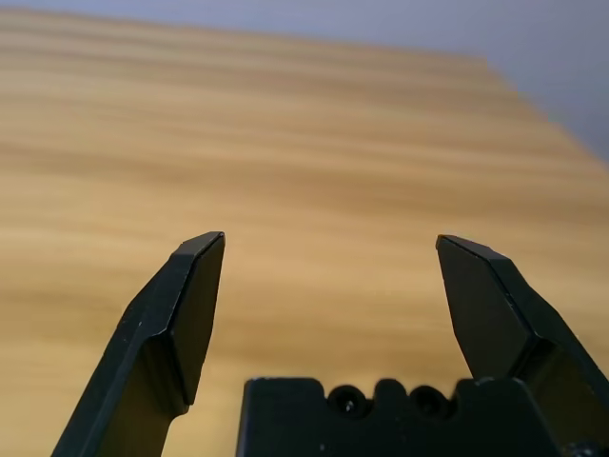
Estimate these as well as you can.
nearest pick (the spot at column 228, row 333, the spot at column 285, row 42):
The spot at column 228, row 333.
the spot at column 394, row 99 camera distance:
547 mm.
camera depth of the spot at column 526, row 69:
706 mm.
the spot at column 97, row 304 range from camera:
257 mm.
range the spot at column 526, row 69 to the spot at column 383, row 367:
723 mm.
